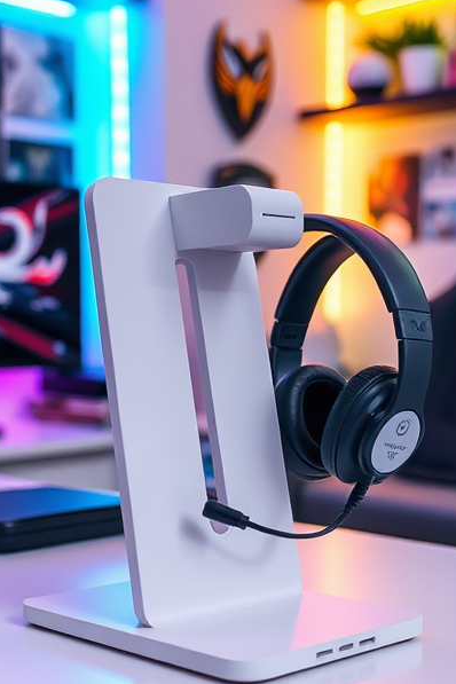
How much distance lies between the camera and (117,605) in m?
0.82

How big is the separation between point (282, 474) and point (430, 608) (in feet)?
0.57

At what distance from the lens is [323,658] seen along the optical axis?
2.41 feet

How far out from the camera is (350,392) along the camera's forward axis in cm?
78

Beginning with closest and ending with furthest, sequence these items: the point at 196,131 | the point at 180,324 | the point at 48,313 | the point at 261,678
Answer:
1. the point at 261,678
2. the point at 180,324
3. the point at 48,313
4. the point at 196,131

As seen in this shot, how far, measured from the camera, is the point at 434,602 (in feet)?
3.05

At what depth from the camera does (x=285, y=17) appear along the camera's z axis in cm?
350

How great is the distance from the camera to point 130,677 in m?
0.70

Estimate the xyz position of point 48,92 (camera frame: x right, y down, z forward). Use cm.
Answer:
(-47, -65, 306)

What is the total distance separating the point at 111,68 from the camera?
10.4 ft

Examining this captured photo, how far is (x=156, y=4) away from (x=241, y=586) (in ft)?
8.25

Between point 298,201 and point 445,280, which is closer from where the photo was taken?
point 298,201

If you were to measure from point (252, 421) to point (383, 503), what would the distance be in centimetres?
170

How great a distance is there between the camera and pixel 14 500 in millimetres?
1206

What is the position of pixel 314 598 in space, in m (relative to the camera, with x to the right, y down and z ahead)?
(0.06, 0.19, 0.85)

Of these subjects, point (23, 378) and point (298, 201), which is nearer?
point (298, 201)

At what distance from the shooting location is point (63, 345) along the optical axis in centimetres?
259

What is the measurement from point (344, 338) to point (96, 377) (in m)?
1.24

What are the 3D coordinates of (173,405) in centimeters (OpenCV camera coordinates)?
(-4, 4, 80)

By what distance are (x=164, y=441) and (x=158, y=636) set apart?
133 millimetres

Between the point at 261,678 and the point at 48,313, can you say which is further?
the point at 48,313

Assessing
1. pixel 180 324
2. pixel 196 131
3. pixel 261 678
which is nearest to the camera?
pixel 261 678

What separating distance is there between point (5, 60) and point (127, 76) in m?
0.37
